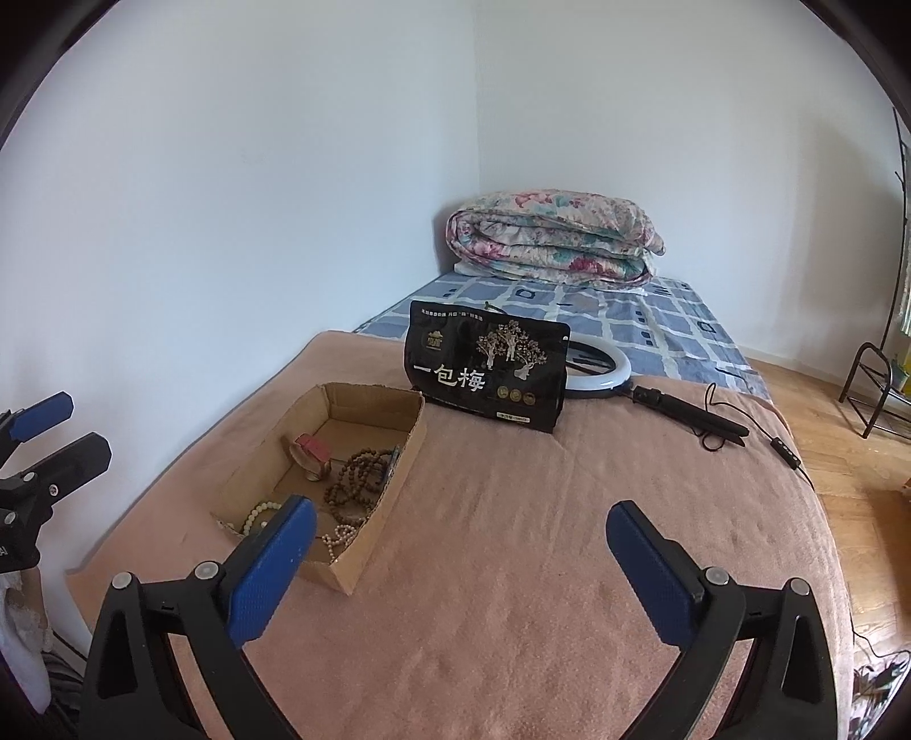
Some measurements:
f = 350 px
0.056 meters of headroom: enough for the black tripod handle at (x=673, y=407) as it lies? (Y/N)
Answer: Y.
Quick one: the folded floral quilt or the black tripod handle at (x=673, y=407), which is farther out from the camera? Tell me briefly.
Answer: The folded floral quilt, I'd say.
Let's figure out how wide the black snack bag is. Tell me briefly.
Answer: Probably around 0.144 meters.
